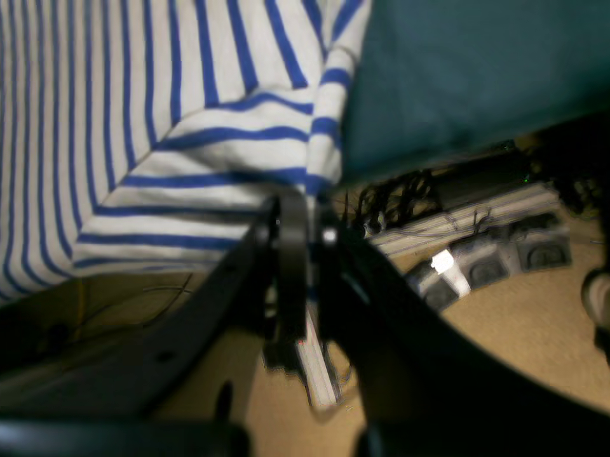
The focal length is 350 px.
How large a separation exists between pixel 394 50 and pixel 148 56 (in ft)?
0.501

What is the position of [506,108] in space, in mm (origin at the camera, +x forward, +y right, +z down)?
(170, 99, -59)

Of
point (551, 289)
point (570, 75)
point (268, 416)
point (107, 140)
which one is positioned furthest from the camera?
point (268, 416)

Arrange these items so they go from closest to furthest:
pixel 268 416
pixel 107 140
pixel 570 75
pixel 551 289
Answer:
1. pixel 570 75
2. pixel 107 140
3. pixel 551 289
4. pixel 268 416

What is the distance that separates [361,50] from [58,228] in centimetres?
23.8

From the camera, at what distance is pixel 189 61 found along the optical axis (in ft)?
0.699

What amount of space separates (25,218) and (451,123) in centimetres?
30.3

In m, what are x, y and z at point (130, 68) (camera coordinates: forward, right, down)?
(0.227, -0.114, -0.105)

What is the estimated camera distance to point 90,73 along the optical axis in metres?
0.238

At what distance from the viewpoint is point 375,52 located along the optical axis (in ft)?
0.624

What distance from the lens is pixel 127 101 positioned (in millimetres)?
228

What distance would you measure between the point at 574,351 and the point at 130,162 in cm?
98.7

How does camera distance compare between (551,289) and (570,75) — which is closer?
(570,75)

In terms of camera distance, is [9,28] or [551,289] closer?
[9,28]

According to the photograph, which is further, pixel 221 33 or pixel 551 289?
pixel 551 289

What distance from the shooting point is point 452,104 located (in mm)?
179

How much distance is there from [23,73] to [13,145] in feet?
0.180

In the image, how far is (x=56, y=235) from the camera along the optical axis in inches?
9.87

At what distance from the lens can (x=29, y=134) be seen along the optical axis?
26.4 centimetres

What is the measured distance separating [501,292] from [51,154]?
90.4cm

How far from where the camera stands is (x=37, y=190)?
0.260 metres

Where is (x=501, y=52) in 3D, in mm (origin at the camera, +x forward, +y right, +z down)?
(167, 95, -85)

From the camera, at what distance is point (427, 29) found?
17.9 cm
